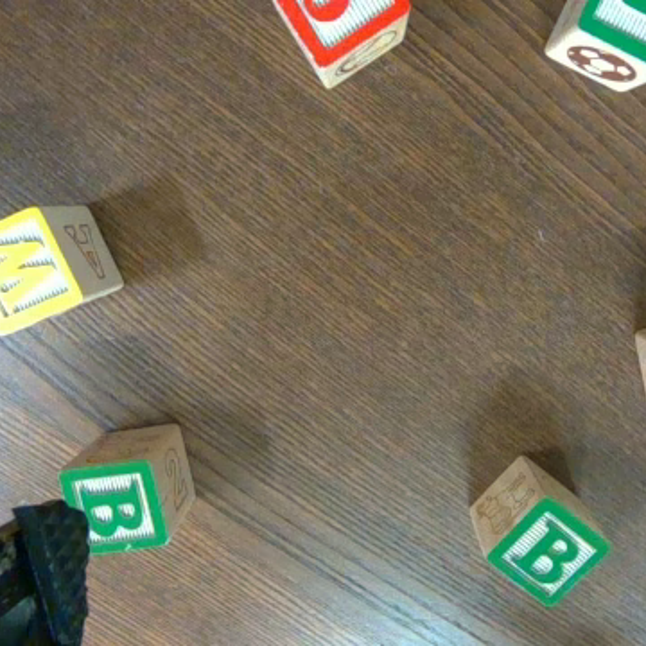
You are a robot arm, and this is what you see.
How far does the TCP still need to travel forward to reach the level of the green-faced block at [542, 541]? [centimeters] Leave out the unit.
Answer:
7
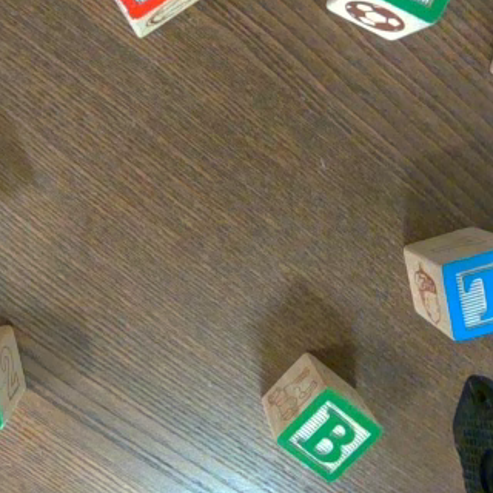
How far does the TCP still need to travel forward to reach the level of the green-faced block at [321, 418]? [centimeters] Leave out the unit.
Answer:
7
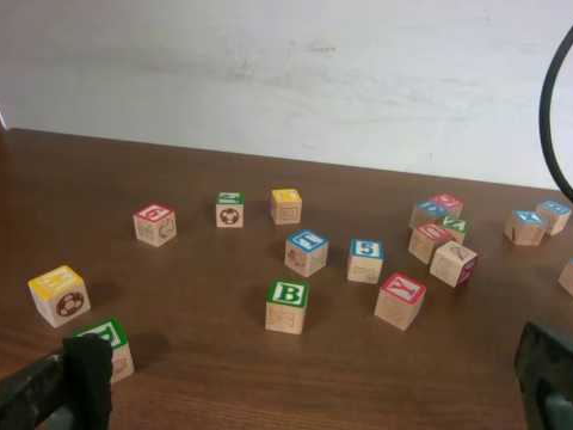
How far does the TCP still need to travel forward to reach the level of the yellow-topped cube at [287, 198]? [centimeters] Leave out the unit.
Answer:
34
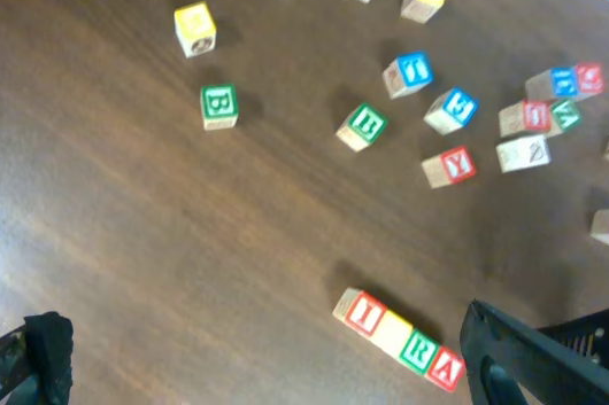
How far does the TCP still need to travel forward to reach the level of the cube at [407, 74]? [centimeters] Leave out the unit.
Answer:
31
